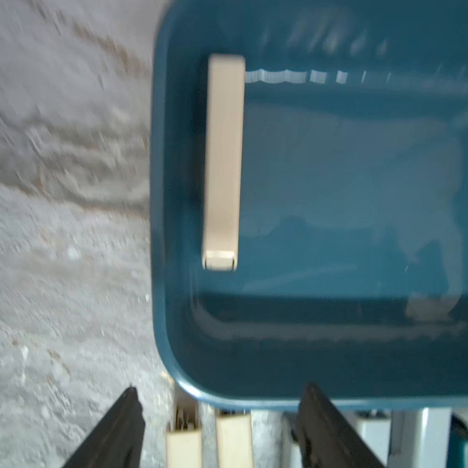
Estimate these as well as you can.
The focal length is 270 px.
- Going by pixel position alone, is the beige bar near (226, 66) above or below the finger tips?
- above
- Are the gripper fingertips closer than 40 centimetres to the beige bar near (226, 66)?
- yes
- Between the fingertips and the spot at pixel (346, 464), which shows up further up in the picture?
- the fingertips
